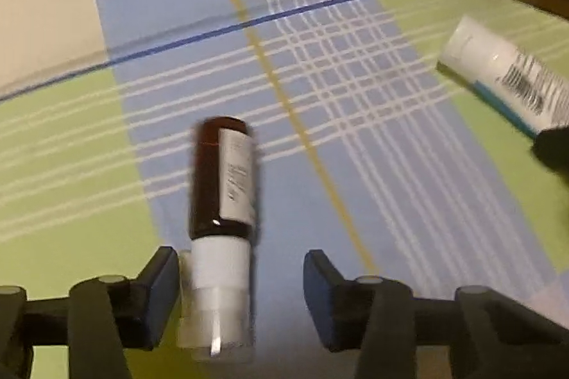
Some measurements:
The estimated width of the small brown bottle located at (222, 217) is 2 centimeters.
